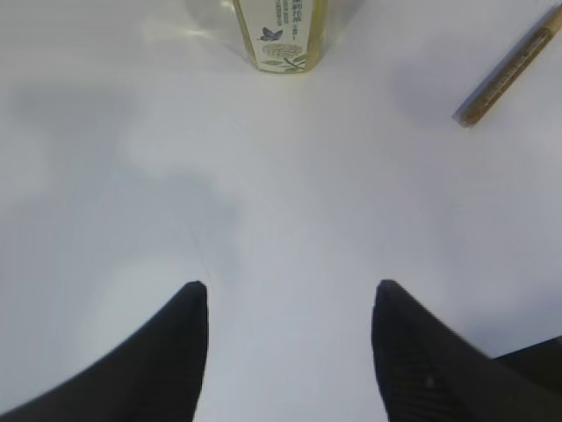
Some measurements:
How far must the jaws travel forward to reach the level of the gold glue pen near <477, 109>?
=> 245 mm
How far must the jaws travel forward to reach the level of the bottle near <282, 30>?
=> 199 mm
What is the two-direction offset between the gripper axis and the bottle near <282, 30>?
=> left 3 mm, up 72 mm
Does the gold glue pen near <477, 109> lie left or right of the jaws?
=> right
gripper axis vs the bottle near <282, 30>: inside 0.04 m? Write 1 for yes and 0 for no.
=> 0
